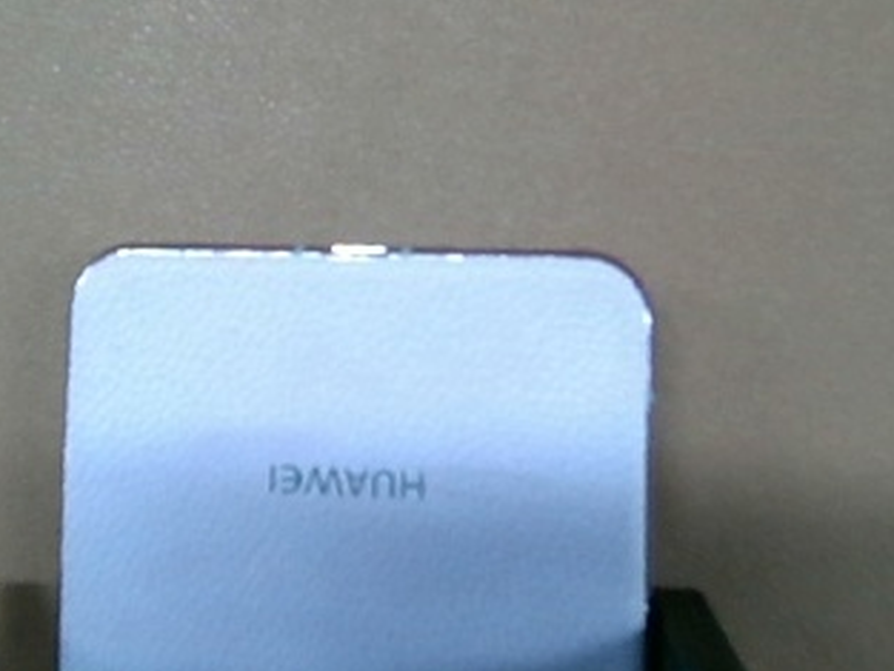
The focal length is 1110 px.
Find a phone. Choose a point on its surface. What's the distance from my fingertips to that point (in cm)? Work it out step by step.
Where the fingertips would meet: pixel (328, 615), depth ≈ 16.4 cm
Phone: pixel (352, 615), depth ≈ 13.7 cm
Ahead = object depth - fingertip depth = 13.7 - 16.4 = -2.7 cm
Right of the fingertips ≈ 0.5 cm
Down from the fingertips ≈ -1.0 cm
Distance = sqrt(ahead^2 + right^2 + down^2) = sqrt((-2.7)^2 + 0.5^2 + (-1.0)^2) = 2.9 cm
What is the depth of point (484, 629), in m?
0.137
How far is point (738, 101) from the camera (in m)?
0.158
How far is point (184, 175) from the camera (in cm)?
16.0
